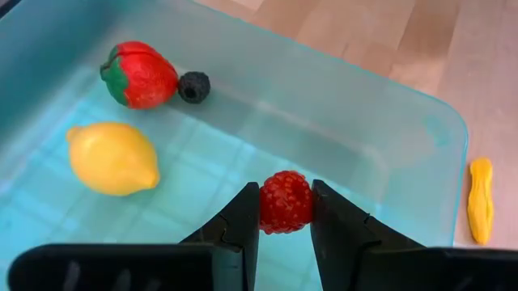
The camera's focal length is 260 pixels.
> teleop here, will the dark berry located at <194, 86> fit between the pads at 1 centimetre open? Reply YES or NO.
NO
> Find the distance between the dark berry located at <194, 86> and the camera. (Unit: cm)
18.9 centimetres
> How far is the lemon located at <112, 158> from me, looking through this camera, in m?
0.145 metres
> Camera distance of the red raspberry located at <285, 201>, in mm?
96 millimetres
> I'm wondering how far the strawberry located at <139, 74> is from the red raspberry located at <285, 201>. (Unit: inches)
5.1 inches
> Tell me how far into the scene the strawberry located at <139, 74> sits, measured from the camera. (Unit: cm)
16.5 centimetres
